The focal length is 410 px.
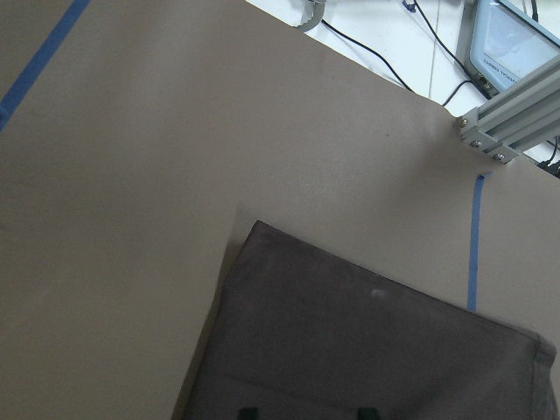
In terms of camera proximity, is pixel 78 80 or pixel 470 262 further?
pixel 470 262

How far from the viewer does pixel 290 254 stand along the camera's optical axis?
0.312 m

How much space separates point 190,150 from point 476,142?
0.296m

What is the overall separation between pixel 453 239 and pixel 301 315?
0.179 m

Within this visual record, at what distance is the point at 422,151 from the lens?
0.407 metres

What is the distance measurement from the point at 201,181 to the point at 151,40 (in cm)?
12.5

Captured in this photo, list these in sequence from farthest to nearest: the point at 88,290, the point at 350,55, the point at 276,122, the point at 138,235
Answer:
the point at 350,55
the point at 276,122
the point at 138,235
the point at 88,290

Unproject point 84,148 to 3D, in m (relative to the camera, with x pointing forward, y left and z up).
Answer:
(0.277, 0.133, 0.044)

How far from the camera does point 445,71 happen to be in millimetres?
636

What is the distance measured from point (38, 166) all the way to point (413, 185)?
1.016 feet

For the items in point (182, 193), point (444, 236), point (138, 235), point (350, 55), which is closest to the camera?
point (138, 235)

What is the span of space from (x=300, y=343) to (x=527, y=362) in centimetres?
23.0

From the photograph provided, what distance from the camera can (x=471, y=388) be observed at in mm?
338

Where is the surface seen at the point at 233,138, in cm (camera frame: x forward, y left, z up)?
(32.6, 3.8, 5.9)

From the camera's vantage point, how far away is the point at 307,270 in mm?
313

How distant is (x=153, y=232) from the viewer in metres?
0.277

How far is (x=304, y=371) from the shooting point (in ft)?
0.941

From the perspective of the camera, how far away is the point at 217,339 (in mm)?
270

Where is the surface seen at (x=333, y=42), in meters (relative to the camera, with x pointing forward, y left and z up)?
(0.558, -0.073, 0.233)

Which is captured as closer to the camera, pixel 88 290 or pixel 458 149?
pixel 88 290

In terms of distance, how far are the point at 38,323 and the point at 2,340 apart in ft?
0.063

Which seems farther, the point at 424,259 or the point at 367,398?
the point at 424,259

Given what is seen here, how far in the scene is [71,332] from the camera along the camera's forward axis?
0.240 m
